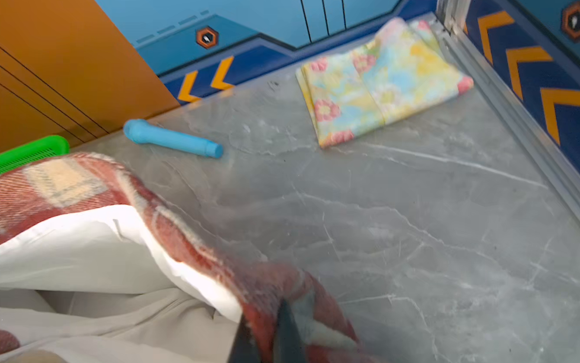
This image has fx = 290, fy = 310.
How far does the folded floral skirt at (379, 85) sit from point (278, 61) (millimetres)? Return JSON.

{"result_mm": 237}

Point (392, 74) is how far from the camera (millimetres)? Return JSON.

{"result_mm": 462}

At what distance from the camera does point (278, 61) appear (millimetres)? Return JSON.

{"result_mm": 602}

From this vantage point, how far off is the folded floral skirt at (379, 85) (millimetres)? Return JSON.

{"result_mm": 465}

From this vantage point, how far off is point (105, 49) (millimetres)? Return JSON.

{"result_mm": 498}

